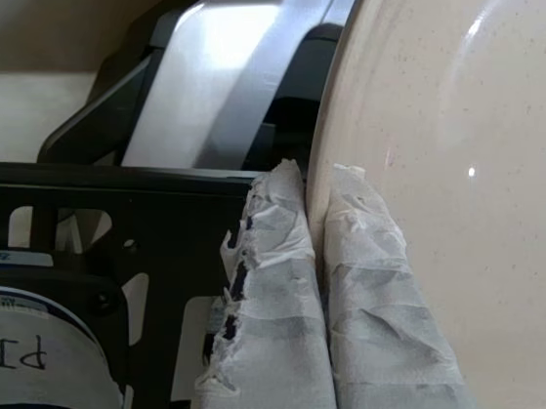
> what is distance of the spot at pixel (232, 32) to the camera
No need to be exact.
44 centimetres
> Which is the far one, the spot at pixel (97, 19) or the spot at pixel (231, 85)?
the spot at pixel (97, 19)
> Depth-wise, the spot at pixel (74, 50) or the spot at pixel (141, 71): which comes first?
the spot at pixel (141, 71)
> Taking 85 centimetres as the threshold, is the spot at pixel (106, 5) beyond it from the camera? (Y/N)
N
